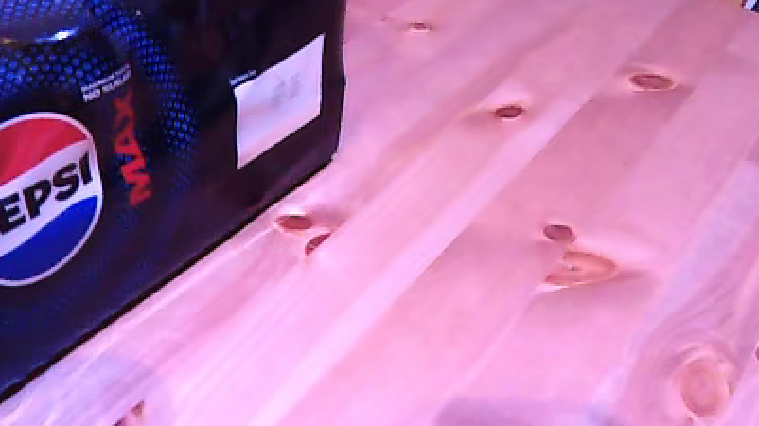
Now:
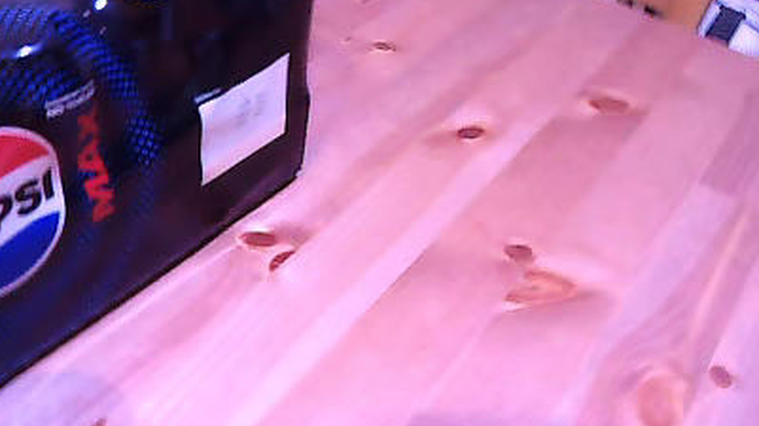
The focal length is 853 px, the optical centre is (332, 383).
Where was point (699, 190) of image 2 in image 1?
[745, 168]
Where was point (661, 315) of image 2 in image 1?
[706, 295]
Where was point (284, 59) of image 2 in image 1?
[319, 40]
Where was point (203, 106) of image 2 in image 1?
[238, 89]
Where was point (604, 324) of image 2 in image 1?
[647, 305]
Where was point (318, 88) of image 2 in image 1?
[354, 69]
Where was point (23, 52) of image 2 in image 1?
[60, 36]
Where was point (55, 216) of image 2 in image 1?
[93, 201]
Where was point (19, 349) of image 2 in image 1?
[60, 333]
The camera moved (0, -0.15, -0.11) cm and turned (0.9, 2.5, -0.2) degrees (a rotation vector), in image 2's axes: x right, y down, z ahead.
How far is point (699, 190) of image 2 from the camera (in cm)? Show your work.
In image 1: (745, 168)
Lens distortion: small
With the camera's turn undone = (745, 168) rotated by (-0.9, -2.5, 0.2) degrees = (699, 188)
Shift in y = 188 − 190 = -2 px, too small to triangulate
Depth by eye ≈ 48.9 cm
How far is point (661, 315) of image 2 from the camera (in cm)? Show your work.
In image 1: (706, 295)
Lens distortion: small
With the camera's turn undone = (706, 295) rotated by (-0.9, -2.5, 0.2) degrees = (662, 311)
Shift in y = 311 − 315 = -4 px, too small to triangulate
Depth by eye ≈ 40.9 cm
